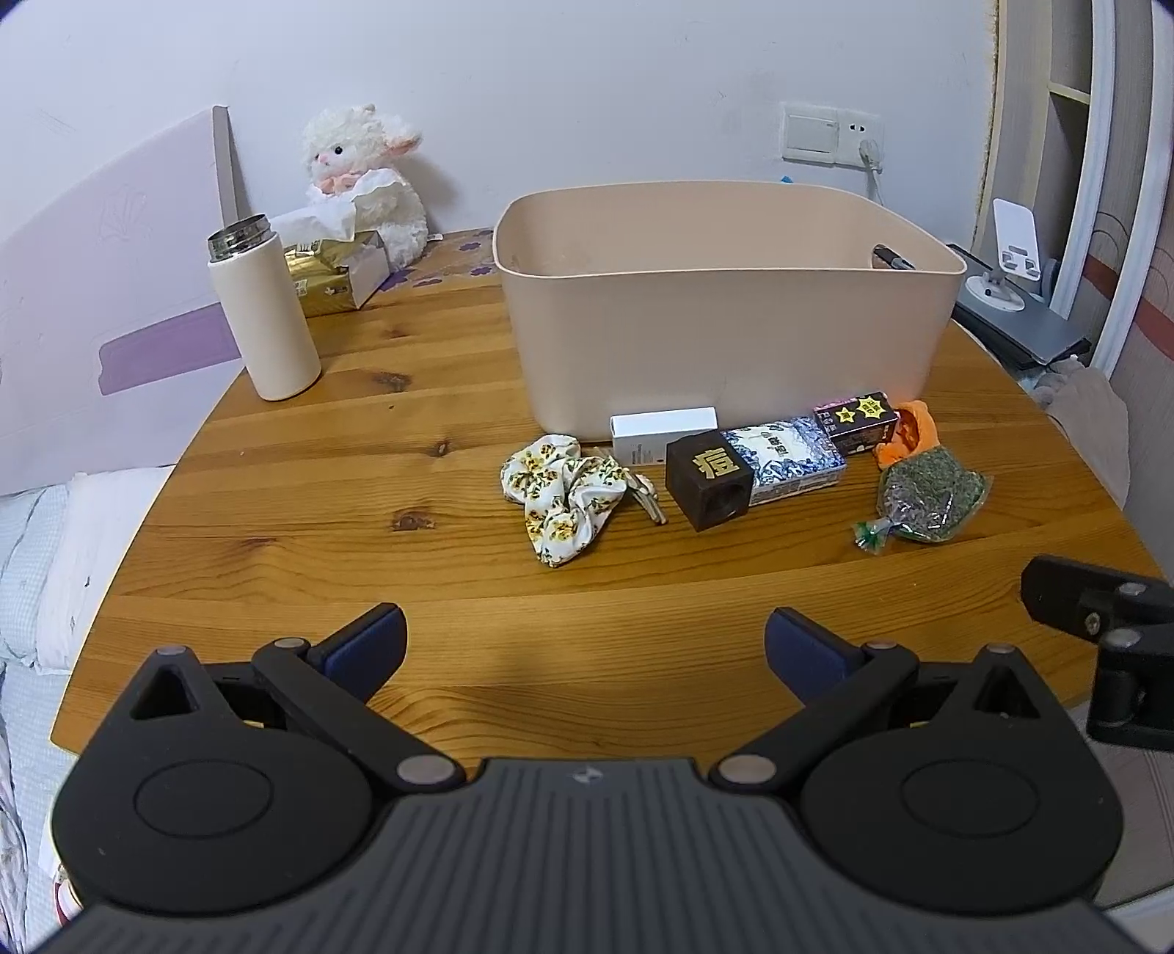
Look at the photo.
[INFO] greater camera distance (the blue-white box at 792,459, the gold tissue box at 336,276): The gold tissue box
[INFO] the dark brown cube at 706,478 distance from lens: 266 mm
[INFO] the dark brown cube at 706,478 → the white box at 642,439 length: 49 mm
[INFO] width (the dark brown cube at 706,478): 43 mm
